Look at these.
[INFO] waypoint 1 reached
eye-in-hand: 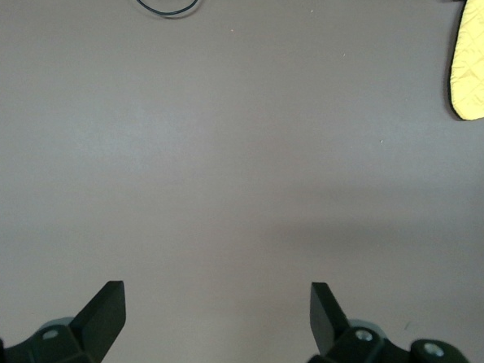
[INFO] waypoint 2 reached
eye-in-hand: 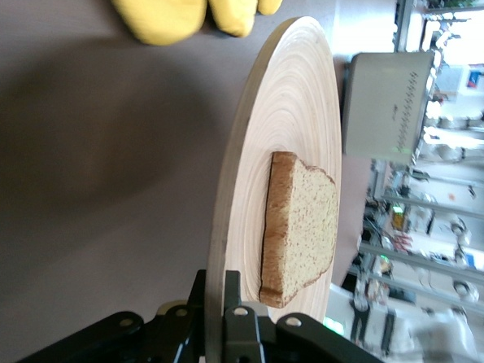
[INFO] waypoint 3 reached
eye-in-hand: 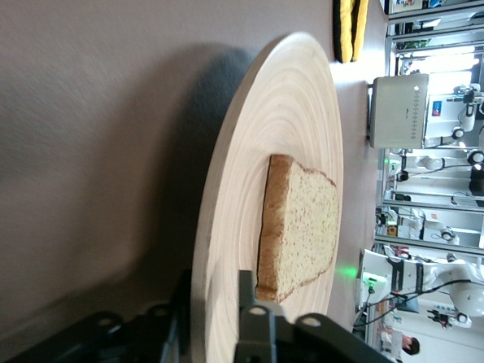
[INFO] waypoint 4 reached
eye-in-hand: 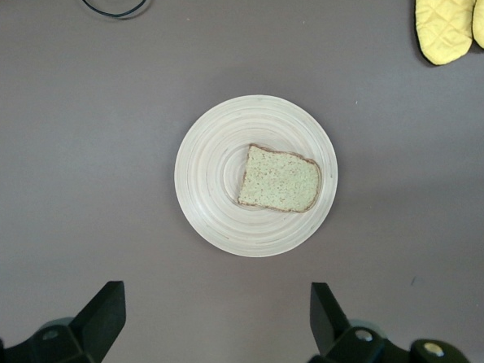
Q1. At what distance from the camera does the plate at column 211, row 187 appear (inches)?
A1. 24.3 in

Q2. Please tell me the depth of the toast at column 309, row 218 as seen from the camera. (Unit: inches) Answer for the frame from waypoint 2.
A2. 10.5 in

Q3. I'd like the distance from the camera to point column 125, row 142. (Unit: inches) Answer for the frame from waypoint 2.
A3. 9.2 in

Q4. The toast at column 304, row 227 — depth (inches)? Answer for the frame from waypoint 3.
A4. 11.4 in

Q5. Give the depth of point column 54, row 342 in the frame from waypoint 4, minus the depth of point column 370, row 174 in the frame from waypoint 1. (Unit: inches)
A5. -20.6 in

